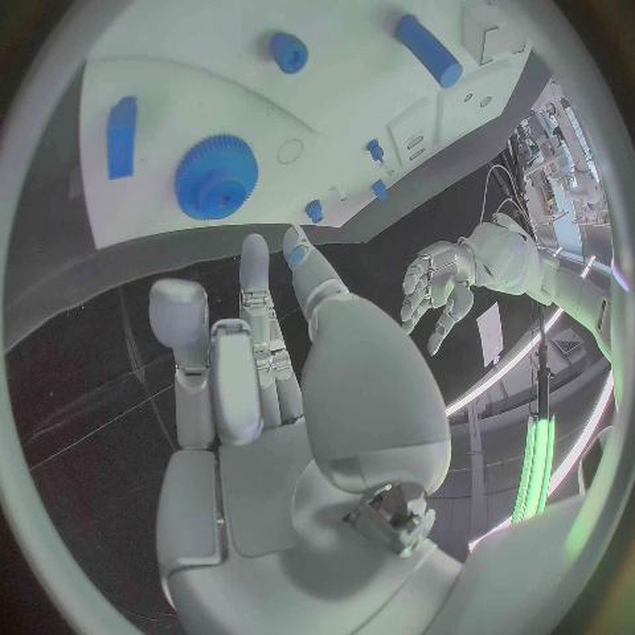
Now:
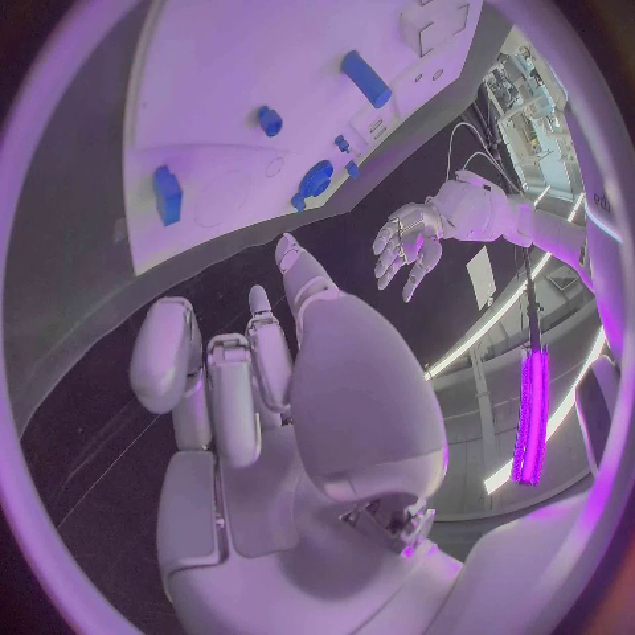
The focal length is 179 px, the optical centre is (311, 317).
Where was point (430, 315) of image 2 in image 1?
[435, 365]
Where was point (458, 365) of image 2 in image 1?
[454, 419]
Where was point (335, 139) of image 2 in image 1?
[368, 143]
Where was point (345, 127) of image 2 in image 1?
[383, 131]
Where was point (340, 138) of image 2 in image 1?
[374, 143]
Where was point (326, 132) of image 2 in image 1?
[361, 127]
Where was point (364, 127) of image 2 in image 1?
[402, 139]
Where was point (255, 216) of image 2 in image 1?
[261, 214]
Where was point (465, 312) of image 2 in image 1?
[469, 368]
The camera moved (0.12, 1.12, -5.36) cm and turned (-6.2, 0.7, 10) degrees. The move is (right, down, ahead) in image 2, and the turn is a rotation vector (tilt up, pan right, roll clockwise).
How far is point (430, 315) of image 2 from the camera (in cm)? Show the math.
Match in image 1: (435, 365)
Lens distortion: too large to triangulate
Depth by eye ≈ 104.4 cm
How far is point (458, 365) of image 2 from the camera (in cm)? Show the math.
Match in image 1: (454, 419)
Lens distortion: too large to triangulate
Depth by eye ≈ 231.4 cm
